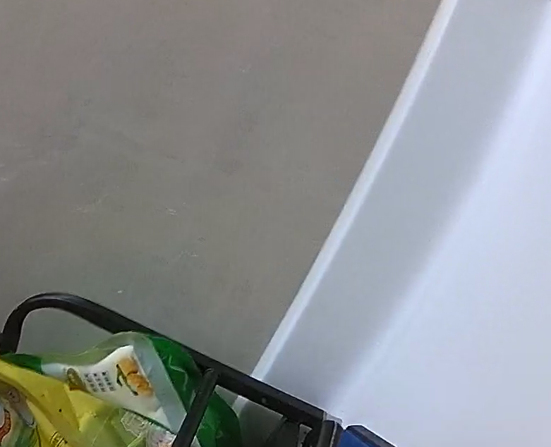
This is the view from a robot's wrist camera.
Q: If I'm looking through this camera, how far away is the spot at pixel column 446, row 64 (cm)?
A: 25.0 cm
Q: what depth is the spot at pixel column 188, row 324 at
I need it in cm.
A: 32.7 cm
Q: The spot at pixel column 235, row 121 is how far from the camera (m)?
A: 0.288 m
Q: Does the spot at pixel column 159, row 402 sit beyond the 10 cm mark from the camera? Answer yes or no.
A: Yes
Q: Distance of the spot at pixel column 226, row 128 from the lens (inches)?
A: 11.4 in
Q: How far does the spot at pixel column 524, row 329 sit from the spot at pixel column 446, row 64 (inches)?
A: 5.9 in
